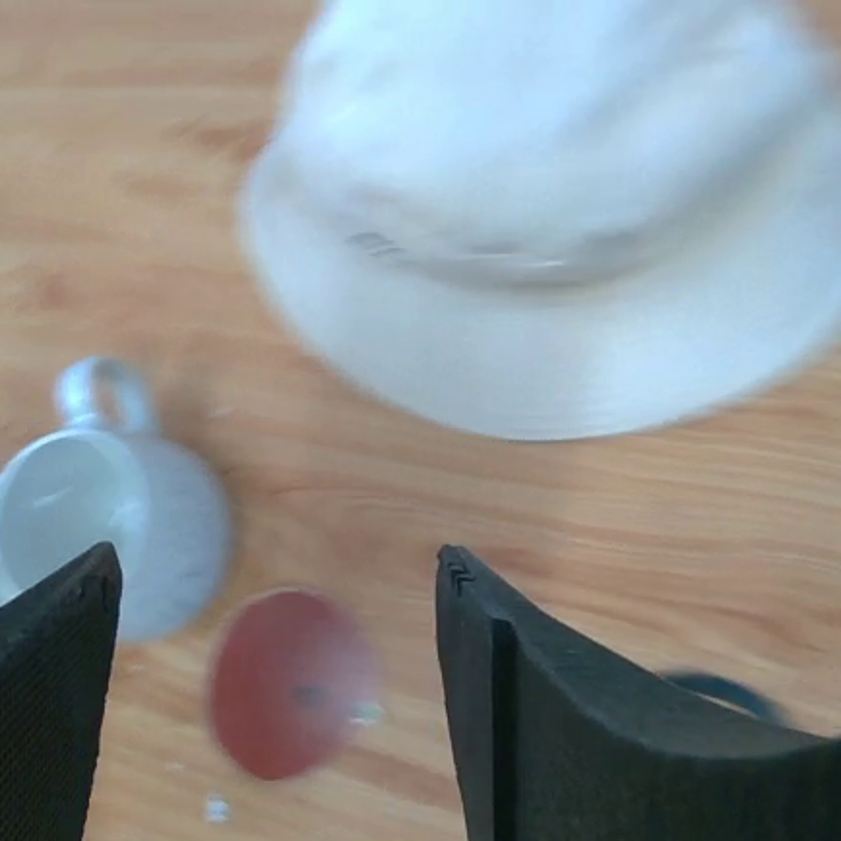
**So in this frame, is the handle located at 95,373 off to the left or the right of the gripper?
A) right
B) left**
B)

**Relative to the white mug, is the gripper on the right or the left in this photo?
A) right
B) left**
A)

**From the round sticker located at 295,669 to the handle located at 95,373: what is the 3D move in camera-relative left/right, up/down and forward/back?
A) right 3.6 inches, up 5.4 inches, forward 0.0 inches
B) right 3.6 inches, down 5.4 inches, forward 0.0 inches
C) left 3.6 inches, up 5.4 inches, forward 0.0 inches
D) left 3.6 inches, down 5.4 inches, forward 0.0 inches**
C)

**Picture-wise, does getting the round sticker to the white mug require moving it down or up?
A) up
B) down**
A)

